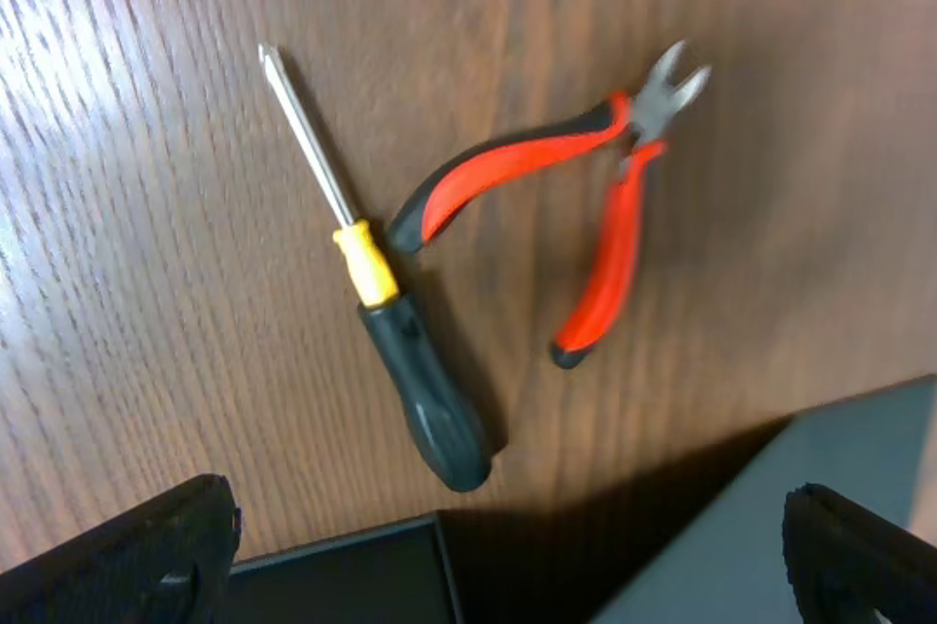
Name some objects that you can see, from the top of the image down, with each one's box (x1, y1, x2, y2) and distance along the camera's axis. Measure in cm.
- red black pliers: [387, 42, 710, 369]; 16.2 cm
- black yellow screwdriver: [259, 43, 491, 492]; 18.1 cm

